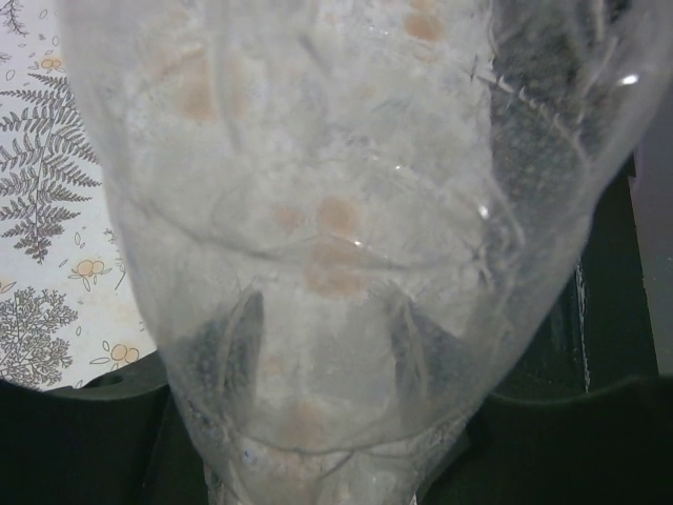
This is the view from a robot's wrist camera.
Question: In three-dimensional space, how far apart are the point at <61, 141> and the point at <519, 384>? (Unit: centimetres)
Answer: 33.4

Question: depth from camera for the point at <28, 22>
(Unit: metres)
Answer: 0.330

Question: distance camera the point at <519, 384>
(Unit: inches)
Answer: 2.9

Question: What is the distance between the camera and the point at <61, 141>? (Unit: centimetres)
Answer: 29.4

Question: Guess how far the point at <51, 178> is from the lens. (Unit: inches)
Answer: 11.1

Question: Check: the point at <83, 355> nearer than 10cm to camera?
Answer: No.

